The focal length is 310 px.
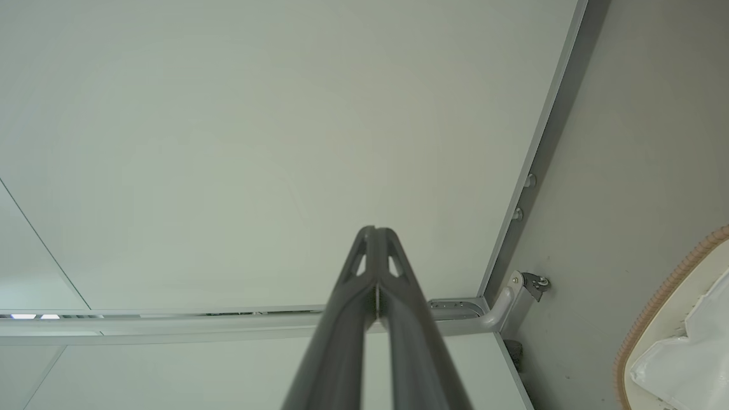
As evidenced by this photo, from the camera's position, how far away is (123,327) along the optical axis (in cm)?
72.4

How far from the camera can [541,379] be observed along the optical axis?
70.4 cm

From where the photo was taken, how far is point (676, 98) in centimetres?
40.7

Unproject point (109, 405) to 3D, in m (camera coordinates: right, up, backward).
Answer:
(-0.506, -0.399, -0.584)

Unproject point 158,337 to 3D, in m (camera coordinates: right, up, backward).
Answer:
(-0.488, -0.313, -0.716)

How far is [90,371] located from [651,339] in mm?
986

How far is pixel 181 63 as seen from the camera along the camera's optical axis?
50.1cm

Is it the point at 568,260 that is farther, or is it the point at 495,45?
the point at 568,260

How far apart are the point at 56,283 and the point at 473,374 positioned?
1000 millimetres

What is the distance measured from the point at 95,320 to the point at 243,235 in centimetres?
44.9

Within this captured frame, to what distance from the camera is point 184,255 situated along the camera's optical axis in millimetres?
707

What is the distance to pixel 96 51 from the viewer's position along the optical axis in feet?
1.557

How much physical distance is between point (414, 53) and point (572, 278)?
533 mm

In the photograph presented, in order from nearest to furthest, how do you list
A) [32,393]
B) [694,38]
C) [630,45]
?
[694,38]
[630,45]
[32,393]

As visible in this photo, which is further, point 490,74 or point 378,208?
point 378,208

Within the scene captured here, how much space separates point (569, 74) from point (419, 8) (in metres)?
0.345

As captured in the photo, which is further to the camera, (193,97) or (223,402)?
(223,402)

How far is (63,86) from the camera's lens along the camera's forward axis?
1.619ft

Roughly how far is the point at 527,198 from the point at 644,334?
46.6cm

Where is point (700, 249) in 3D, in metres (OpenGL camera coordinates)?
(0.308, -0.041, -0.269)

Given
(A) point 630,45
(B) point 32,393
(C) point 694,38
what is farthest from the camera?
(B) point 32,393

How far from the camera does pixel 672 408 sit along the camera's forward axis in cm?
33.2

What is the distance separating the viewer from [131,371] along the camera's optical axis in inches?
25.34
